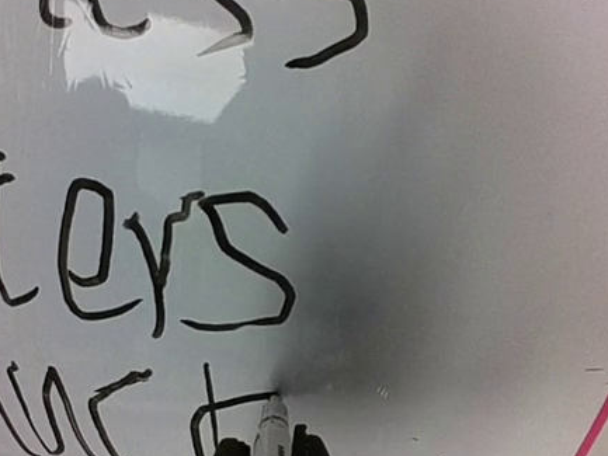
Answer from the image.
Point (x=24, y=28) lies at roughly 10.9 cm from the camera.
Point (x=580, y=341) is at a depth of 15.1 cm.
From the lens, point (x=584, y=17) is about 11.0 cm away.
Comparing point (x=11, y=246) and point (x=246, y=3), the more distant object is point (x=11, y=246).
